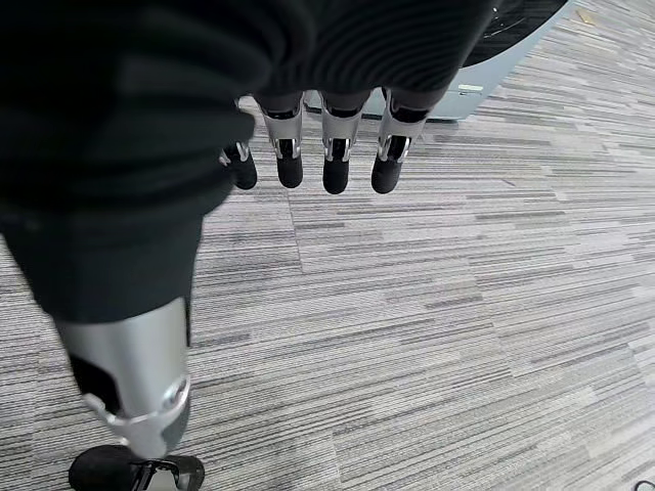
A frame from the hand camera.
[INFO] depth separation the spot at pixel (80, 460) to the spot at pixel (329, 202): 30.4 cm
[INFO] the spot at pixel (533, 83) depth (from camera): 122.9 cm
[INFO] the spot at pixel (469, 464)-the spot at pixel (424, 161) closer to camera: The spot at pixel (469, 464)
[INFO] the spot at pixel (399, 384) depth estimate: 64.1 cm
[INFO] straight-line distance the spot at pixel (533, 83) to the spot at pixel (547, 328): 98.0 cm
[INFO] viewer distance to the spot at pixel (547, 328): 79.9 cm
